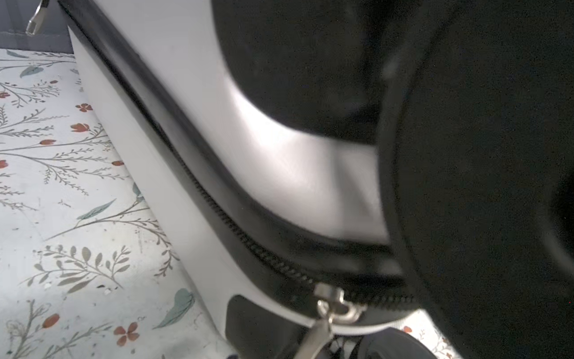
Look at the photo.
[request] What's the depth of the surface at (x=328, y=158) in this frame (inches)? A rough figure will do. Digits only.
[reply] 3
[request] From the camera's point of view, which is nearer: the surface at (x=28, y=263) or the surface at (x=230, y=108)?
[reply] surface at (x=230, y=108)
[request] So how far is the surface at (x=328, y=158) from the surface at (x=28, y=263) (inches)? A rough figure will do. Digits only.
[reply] 8
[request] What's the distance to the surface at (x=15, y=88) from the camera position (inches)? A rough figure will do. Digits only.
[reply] 13
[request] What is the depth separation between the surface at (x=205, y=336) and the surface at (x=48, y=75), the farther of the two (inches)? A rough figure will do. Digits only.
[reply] 8
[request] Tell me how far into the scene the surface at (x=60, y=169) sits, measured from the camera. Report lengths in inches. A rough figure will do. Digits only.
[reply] 10
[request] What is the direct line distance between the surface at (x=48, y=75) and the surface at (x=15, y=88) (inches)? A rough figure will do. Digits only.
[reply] 2
